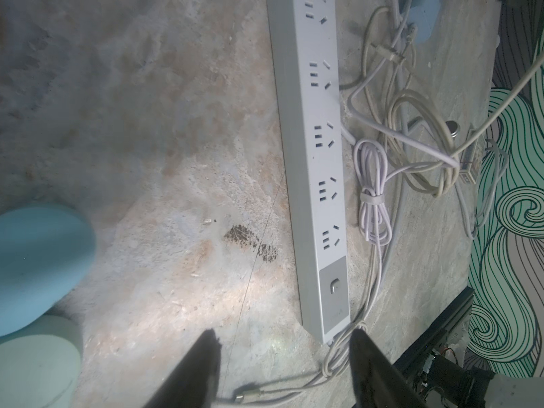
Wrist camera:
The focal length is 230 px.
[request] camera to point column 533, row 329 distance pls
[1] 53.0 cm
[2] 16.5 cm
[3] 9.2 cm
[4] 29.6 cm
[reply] [1]
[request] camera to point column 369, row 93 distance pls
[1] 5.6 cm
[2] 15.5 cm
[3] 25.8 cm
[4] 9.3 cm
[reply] [3]
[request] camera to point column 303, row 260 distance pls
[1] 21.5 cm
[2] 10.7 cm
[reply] [1]
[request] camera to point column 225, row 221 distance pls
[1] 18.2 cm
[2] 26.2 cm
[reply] [1]
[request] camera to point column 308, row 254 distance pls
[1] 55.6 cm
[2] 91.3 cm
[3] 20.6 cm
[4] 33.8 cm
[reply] [3]
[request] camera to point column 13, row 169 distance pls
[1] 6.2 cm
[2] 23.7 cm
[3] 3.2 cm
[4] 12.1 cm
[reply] [4]
